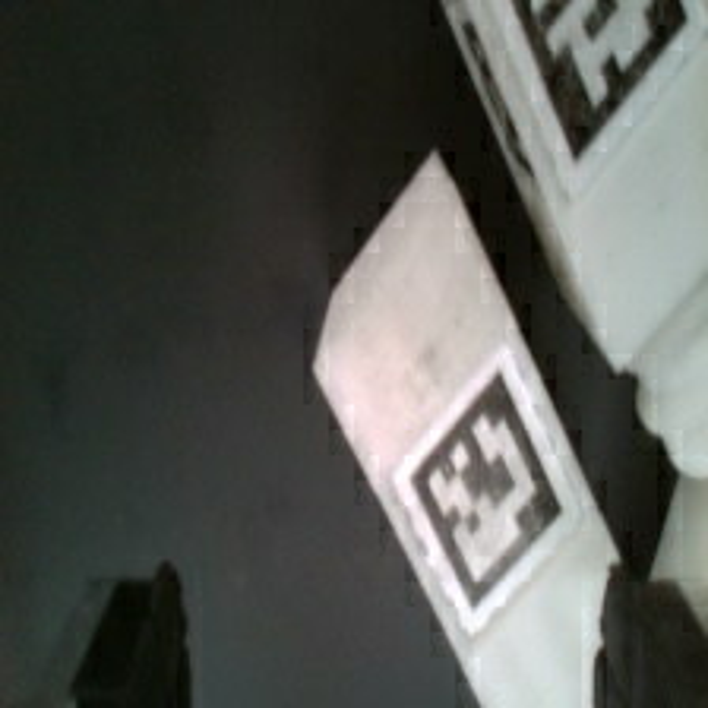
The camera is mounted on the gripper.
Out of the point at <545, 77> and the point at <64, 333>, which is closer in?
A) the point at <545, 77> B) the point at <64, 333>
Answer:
A
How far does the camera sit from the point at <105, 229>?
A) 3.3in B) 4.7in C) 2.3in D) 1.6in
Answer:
B
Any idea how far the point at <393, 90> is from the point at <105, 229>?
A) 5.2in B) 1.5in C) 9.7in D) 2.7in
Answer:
D
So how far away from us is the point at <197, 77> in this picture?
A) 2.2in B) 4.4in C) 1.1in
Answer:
B
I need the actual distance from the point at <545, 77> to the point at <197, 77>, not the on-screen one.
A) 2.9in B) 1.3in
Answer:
A
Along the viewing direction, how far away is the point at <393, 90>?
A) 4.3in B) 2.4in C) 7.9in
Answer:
A
